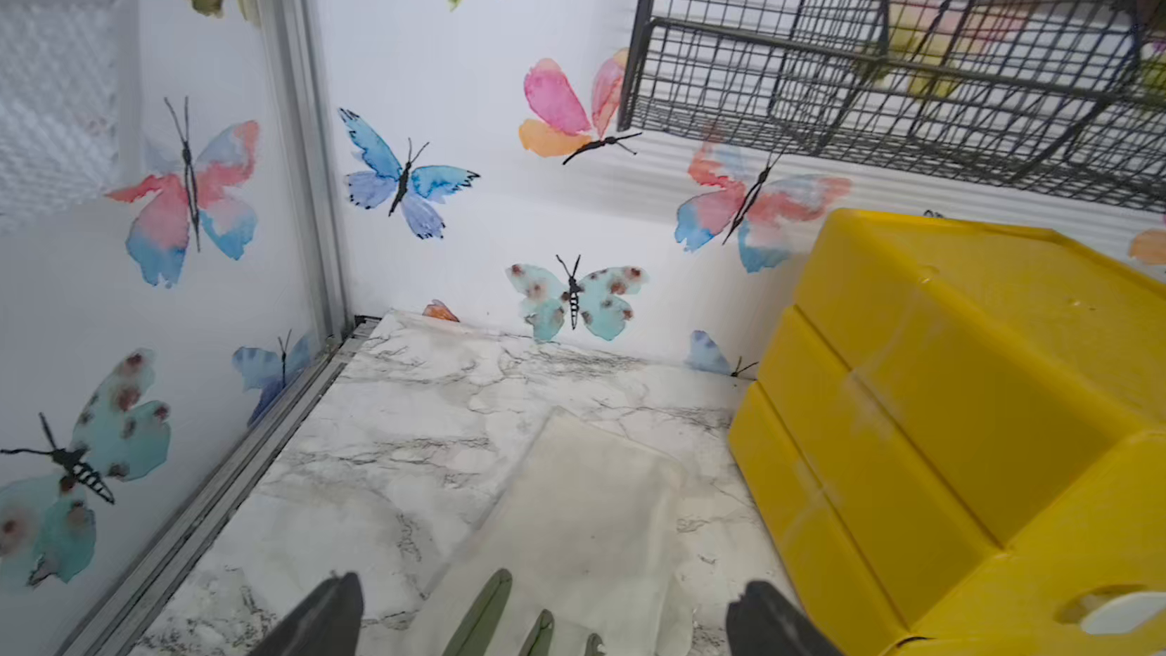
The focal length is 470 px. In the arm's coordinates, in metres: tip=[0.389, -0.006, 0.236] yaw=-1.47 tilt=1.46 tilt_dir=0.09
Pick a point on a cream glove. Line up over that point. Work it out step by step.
Cream glove: at (591, 520)
Going straight down, the gripper lands: below the image
Error right in the image ~ 0.066 m
Error up in the image ~ 0.180 m
Image right, in the arm's axes = (cos(yaw), sin(yaw)) = (cos(-1.47), sin(-1.47)) = (0.101, -0.995)
Image up, in the arm's axes = (-sin(yaw), cos(yaw)) = (0.995, 0.101)
Move = error right * image right + error up * image up = 0.066 * (0.101, -0.995) + 0.180 * (0.995, 0.101) = (0.186, -0.047) m
Target = tip + move = (0.389, -0.006) + (0.186, -0.047) = (0.575, -0.053) m
Distance to move = sqrt(0.186**2 + (-0.047)**2) = 0.192 m
Already lined up (within 0.02 m)? 0.192 >= 0.02, so no
